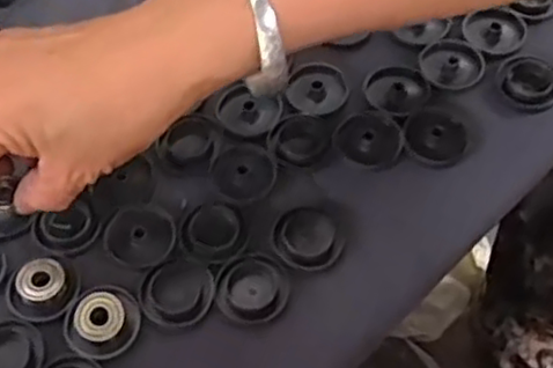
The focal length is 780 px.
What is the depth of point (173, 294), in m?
0.352
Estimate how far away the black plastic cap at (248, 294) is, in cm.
35.7
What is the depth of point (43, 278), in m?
0.356
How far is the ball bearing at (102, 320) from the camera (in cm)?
34.9
